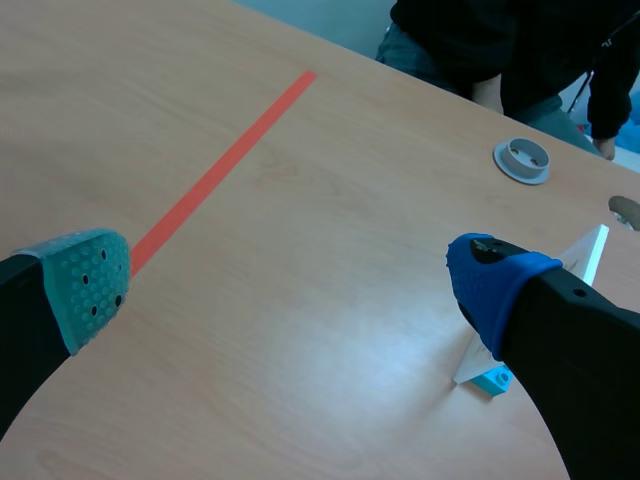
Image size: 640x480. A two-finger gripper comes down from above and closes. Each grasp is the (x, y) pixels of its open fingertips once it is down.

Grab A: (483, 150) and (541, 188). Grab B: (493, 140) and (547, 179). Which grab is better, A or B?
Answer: B

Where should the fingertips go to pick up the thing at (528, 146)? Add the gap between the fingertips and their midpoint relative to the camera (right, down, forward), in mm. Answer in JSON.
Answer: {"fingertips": [[491, 142], [547, 178]], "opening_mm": 90, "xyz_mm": [267, -108, 538]}

